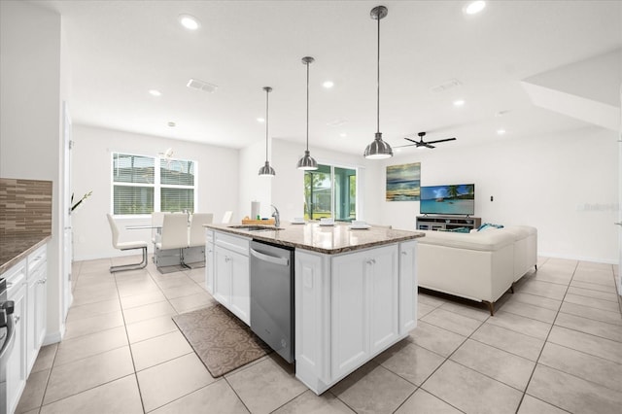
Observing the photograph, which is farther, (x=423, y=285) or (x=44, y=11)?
(x=423, y=285)

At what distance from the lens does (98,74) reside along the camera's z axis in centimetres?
314

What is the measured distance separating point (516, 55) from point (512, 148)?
4.36m

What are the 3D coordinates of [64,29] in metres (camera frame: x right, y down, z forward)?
(-2.25, -1.62, 2.35)

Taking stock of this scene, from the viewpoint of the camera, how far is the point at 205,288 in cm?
336

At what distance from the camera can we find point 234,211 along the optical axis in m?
7.32

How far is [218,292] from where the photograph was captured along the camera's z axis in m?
2.81

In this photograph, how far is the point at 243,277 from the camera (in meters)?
2.31

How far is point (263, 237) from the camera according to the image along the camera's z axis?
6.48ft

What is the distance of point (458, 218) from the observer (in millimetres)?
6719

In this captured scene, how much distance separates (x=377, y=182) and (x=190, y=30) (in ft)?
24.0

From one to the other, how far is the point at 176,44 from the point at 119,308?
2.87 metres

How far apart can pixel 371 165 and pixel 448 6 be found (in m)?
6.69

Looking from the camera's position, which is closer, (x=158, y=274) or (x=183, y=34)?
(x=183, y=34)

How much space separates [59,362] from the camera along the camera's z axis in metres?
1.89

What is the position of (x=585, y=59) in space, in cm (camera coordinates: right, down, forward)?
(287, -154, 269)

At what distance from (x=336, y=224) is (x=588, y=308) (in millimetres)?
2899

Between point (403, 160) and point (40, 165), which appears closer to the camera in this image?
point (40, 165)

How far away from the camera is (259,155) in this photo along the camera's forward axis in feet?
21.2

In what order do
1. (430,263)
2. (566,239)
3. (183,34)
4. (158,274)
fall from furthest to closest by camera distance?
(566,239), (158,274), (430,263), (183,34)

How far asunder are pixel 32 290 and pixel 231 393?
1433 millimetres

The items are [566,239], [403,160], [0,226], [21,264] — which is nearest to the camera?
[21,264]

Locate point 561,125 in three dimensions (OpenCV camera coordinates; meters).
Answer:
(4.93, -1.60, 5.07)
